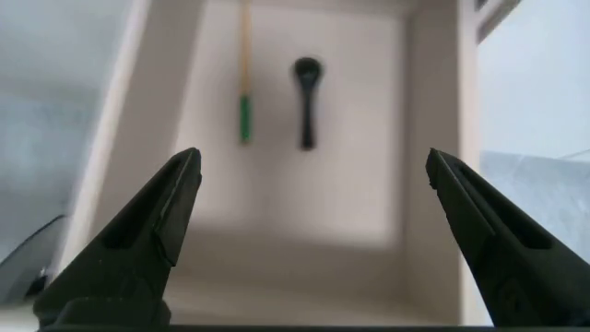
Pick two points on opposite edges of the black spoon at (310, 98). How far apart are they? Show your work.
True span ≈ 13.2 cm
Endpoints: (306, 57), (315, 144)
Apparent span = √((315 − 306)² + (144 − 57)²) = 87 px
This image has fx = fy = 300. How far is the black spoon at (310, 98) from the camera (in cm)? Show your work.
Depth = focal length × true span ÷ apparent span = 300 × 13.2 ÷ 87 = 45.5 cm
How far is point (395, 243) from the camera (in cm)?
41.2
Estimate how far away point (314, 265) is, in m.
0.41
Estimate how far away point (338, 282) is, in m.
0.40
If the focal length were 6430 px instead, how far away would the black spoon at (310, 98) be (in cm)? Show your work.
Depth = focal length × true span ÷ apparent span = 6430 × 13.2 ÷ 87 = 975.6 cm
